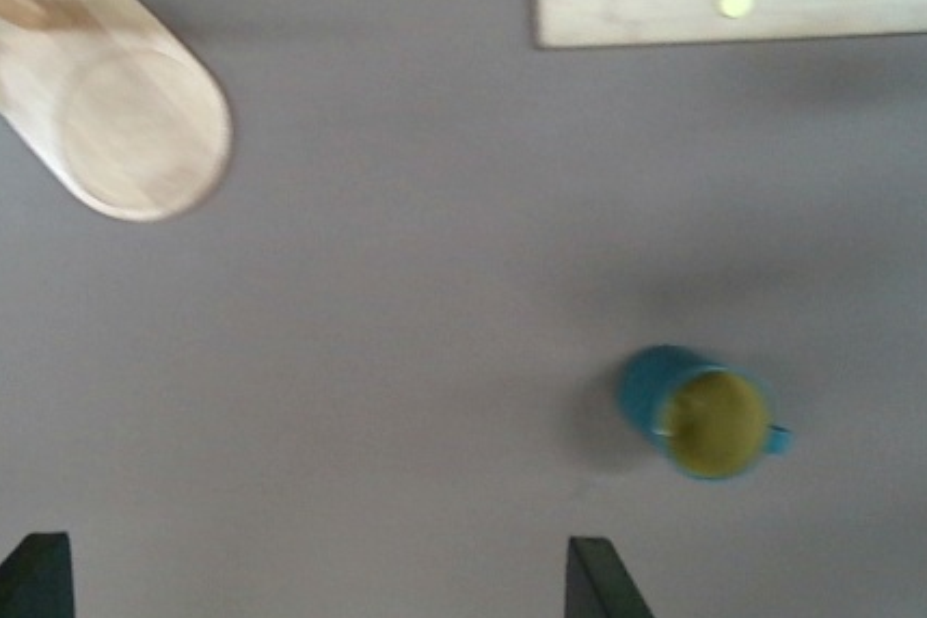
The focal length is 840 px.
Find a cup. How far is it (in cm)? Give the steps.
Position in the image: (699, 409)
Edges: (640, 352), (756, 461)
Span in the image = √((756 - 640)² + (461 - 352)²) = 159 px
True span ≈ 11.7 cm
Depth = focal length · true span / span in the image = 840 · 11.7 / 159 = 61.8 cm
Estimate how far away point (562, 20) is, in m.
0.627
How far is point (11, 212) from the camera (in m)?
0.646
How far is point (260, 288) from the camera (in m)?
0.656
